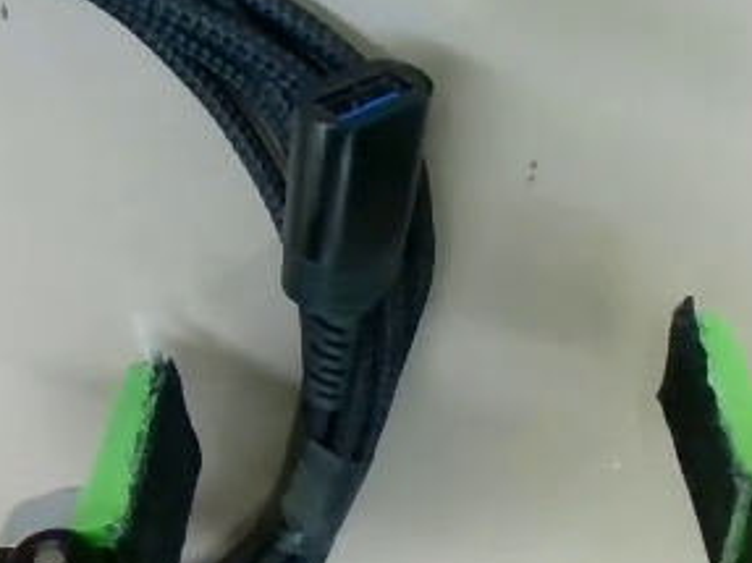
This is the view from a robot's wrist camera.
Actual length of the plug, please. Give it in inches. 1.5
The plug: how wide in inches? 0.7
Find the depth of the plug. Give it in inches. 4.7
